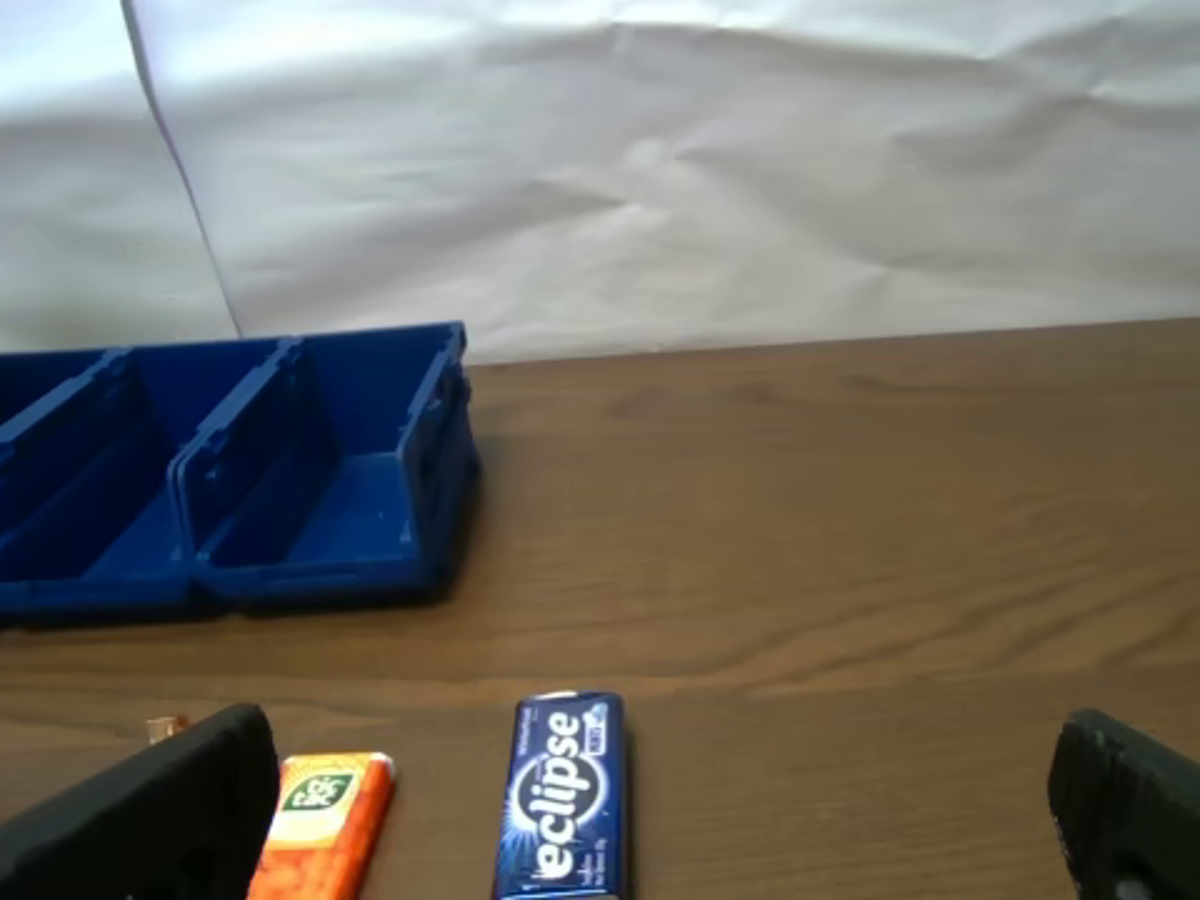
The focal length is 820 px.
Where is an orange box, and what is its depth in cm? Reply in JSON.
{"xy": [328, 813], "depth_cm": 26.8}
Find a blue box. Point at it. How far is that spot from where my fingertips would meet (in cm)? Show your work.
Where the fingertips would meet: at (672, 709), depth ~ 9.9 cm
Blue box: at (563, 798), depth ~ 26.1 cm
Forward = object depth - fingertip depth = 26.1 - 9.9 = 16.2 cm
Right of the fingertips ~ -3.4 cm
Down from the fingertips ~ 7.8 cm
Straight-line distance = sqrt(forward**2 + right**2 + down**2) = sqrt(16.2**2 + (-3.4)**2 + 7.8**2) = 18.3 cm
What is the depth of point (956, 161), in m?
0.566
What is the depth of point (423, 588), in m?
0.369
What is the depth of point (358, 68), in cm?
50.8
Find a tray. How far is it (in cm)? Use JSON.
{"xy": [328, 511], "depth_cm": 45.4}
